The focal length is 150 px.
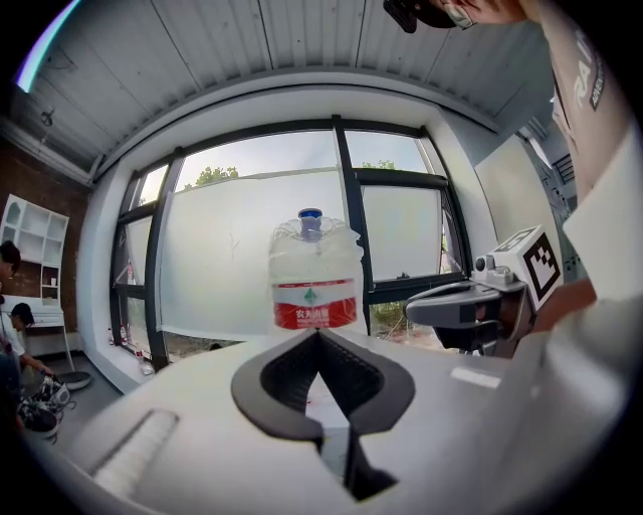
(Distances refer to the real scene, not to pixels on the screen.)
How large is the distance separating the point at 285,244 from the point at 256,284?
0.775m

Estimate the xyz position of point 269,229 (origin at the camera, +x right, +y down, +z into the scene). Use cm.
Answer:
(-35.8, -19.0, 102.8)

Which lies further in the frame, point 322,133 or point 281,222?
point 322,133

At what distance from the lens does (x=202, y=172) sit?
113.0 cm

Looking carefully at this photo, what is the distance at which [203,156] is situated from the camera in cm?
116.5

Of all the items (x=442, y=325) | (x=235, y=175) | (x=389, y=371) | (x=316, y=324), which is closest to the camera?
(x=389, y=371)

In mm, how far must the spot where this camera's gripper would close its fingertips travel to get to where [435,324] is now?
116

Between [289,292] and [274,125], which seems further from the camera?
[274,125]

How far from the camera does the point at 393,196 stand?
1093mm

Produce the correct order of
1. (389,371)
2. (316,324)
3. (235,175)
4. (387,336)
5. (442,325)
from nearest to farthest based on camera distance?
1. (389,371)
2. (442,325)
3. (316,324)
4. (387,336)
5. (235,175)

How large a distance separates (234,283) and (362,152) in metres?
1.486

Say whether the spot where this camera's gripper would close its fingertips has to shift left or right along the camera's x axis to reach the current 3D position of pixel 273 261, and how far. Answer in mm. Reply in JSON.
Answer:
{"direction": "left", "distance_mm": 115}

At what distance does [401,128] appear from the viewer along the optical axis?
118.2 centimetres

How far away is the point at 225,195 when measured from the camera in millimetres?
1073

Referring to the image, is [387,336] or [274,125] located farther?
[274,125]

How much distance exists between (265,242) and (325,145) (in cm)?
97.9

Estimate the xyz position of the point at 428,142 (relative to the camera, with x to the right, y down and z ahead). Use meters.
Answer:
(1.086, -1.154, 1.116)

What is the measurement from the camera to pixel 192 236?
1.029m

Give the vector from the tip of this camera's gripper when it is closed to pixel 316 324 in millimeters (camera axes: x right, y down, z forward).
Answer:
(-15, 83, 180)

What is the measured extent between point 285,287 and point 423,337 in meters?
1.294

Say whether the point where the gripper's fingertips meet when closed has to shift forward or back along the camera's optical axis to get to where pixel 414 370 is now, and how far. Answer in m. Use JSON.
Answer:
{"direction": "back", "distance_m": 0.065}

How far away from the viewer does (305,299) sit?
0.976ft

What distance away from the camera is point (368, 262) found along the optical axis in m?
0.910

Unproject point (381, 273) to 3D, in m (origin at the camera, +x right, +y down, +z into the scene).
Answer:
(0.441, 0.119, 1.052)

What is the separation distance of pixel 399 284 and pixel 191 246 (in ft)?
5.194

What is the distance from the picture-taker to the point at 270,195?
106.5 cm

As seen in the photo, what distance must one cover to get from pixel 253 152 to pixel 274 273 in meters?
1.371
